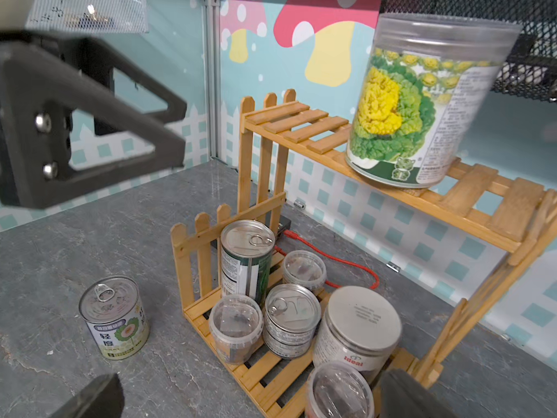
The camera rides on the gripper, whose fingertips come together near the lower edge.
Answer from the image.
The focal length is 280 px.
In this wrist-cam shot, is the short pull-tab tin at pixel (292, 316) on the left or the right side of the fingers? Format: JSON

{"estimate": "right"}

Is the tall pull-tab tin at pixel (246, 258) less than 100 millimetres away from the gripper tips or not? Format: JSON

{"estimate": false}

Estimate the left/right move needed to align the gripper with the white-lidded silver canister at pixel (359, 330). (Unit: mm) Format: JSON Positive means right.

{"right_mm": 121}

